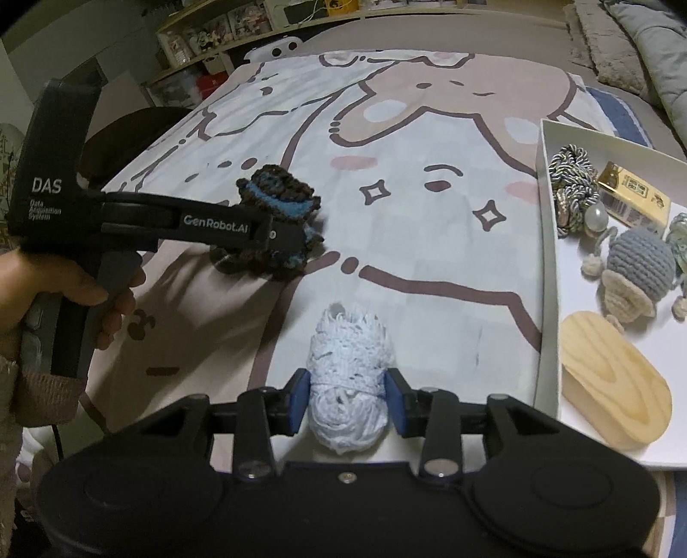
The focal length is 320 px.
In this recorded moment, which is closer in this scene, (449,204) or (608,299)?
(608,299)

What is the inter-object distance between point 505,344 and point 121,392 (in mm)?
274

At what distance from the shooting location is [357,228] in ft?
0.803

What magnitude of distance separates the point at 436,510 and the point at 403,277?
177 mm

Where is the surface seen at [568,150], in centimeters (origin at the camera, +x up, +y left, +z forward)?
(12.5, -18.5, 20.3)

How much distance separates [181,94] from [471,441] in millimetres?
1932

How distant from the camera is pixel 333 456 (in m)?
0.150

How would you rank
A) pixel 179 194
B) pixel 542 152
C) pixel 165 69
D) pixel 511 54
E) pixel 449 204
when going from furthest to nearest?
pixel 165 69, pixel 511 54, pixel 179 194, pixel 449 204, pixel 542 152

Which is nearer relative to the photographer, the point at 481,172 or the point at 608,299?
the point at 608,299

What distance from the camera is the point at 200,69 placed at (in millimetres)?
1188

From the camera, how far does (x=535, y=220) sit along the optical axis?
0.217m

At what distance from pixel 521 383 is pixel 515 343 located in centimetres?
2.5

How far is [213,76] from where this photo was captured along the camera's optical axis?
1.168m

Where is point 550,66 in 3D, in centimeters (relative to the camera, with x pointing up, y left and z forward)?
(38.8, -33.4, 34.7)

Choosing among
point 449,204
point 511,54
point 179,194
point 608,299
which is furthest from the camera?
point 511,54

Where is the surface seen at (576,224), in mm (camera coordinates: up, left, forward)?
(53, -162, 184)

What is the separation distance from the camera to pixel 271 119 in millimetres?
388

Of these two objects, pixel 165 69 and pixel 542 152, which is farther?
pixel 165 69

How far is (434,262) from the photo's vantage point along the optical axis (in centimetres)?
21.5

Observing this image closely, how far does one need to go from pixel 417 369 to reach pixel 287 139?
30.6 centimetres

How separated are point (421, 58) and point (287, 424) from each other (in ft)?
1.916

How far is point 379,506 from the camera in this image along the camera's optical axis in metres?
0.047

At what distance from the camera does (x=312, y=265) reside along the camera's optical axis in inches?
9.13
